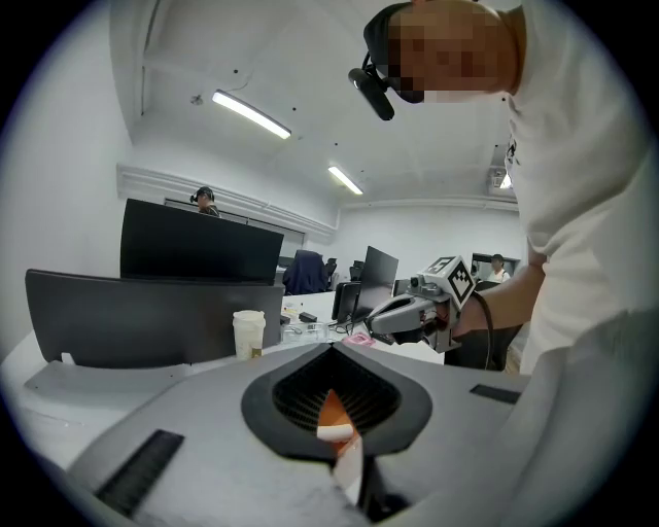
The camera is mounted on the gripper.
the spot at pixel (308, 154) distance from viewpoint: 306 centimetres.
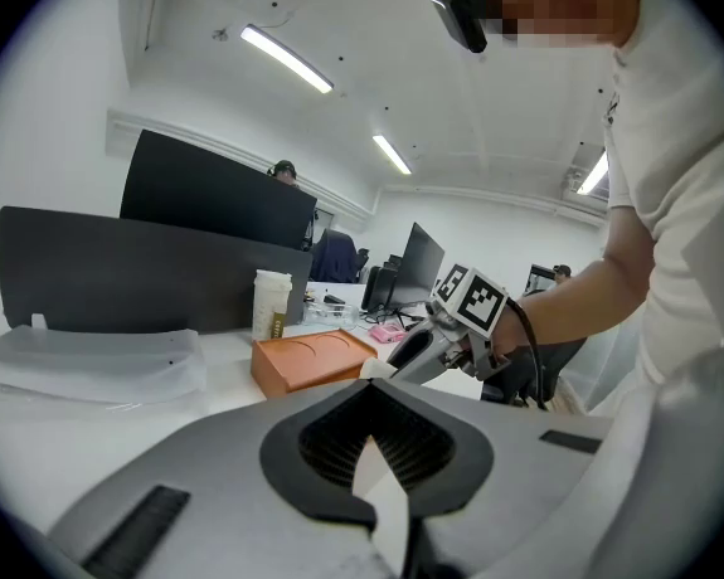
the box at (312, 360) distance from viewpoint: 36 centimetres.
